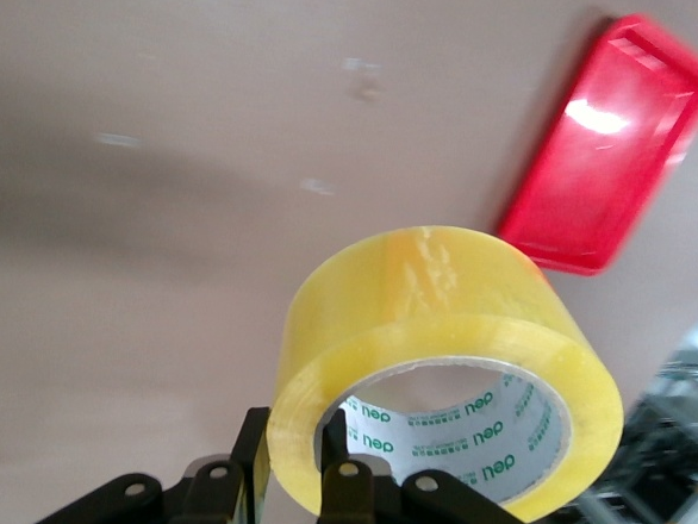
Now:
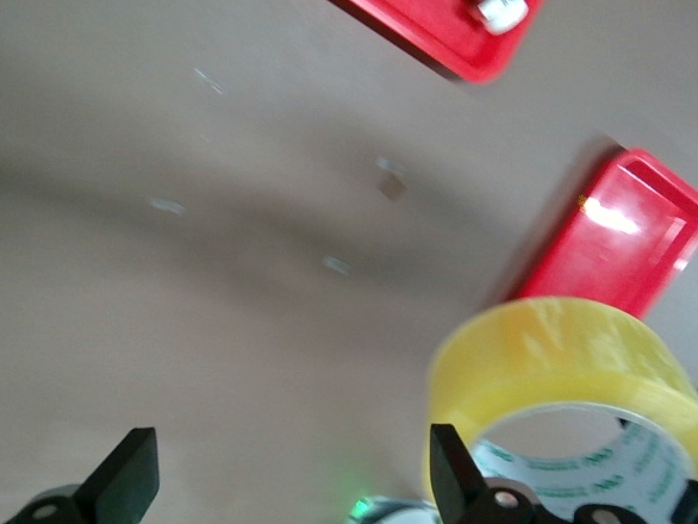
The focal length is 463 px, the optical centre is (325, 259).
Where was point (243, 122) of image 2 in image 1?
[186, 31]
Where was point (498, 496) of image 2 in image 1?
on the gripper
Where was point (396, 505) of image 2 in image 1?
hidden
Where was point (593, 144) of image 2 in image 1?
[585, 15]
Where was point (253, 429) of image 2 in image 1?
[256, 370]
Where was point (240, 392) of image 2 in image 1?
[236, 334]
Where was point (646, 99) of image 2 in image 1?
out of view
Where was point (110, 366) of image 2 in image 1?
[93, 324]
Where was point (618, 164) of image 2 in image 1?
[610, 40]
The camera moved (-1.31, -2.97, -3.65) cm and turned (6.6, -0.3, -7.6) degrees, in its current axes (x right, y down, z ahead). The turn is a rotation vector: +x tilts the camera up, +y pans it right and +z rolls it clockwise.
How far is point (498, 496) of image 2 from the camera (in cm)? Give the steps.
Match in image 1: it moves with the camera, so can't triangulate
Estimated depth ≈ 10.6 cm
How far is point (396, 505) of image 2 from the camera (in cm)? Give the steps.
Match in image 1: hidden, so can't triangulate
Estimated depth ≈ 83.1 cm
